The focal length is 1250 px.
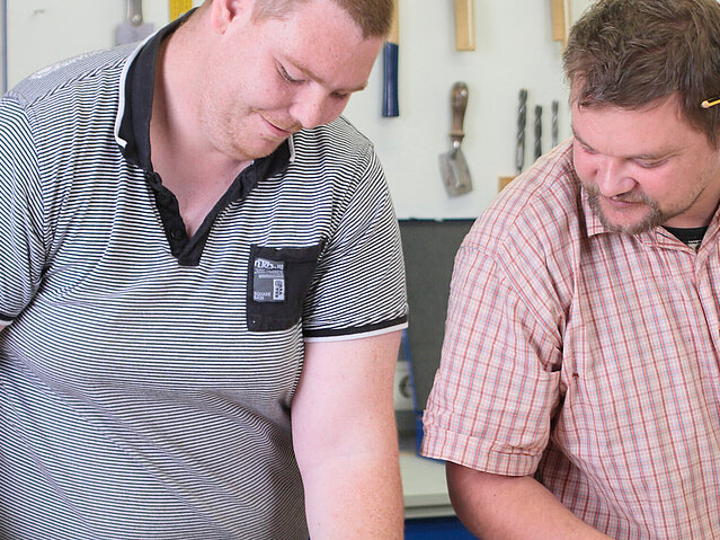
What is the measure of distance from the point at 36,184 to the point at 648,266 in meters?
0.70

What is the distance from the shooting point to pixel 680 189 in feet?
4.47

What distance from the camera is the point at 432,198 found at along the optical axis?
2802mm

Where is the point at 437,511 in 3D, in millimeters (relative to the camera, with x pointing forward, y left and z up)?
(2119, -133, -410)

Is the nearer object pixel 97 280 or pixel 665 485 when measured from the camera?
pixel 97 280

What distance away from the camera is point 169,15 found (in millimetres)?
2638

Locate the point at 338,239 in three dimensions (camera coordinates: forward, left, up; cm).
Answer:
(125, 2, 3)

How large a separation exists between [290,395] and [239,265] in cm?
18

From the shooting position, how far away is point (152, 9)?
2.64 m

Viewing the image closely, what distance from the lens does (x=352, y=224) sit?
1258mm

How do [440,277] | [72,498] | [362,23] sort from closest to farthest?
[362,23]
[72,498]
[440,277]

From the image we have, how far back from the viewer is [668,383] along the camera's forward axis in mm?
1411

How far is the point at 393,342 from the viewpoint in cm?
131

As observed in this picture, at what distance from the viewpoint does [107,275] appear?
1.17 m

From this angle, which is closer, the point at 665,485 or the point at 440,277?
the point at 665,485

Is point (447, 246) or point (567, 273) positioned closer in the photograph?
point (567, 273)

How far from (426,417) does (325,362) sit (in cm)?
18

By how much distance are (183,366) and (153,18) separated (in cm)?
158

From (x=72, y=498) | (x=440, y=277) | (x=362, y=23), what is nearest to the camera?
(x=362, y=23)

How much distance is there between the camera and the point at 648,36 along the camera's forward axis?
129cm

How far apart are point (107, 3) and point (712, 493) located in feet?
5.58

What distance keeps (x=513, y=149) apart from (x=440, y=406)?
1515 millimetres

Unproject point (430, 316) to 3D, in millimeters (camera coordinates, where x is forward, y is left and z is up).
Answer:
(2522, -145, -94)
